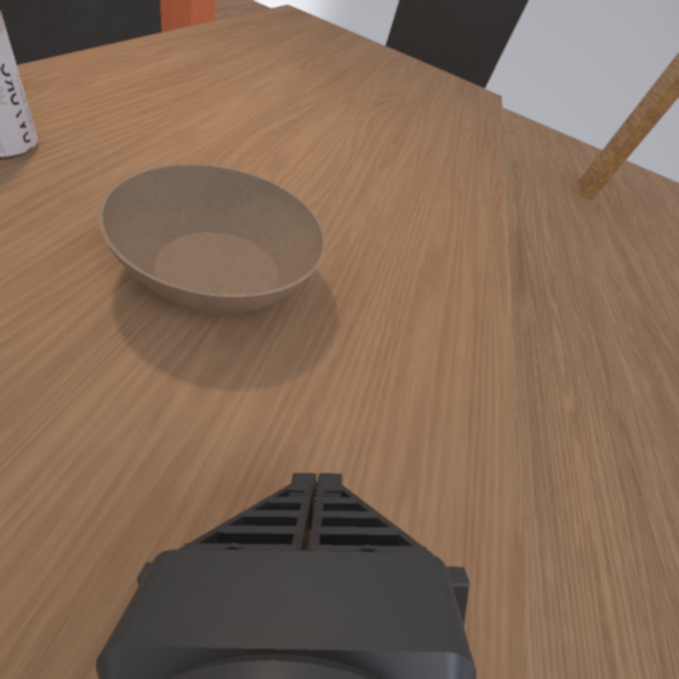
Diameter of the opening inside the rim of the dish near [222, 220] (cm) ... 14
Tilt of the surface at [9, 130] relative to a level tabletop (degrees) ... 90
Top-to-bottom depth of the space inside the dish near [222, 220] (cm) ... 4
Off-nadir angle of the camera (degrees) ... 43
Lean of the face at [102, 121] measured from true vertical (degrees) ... 90
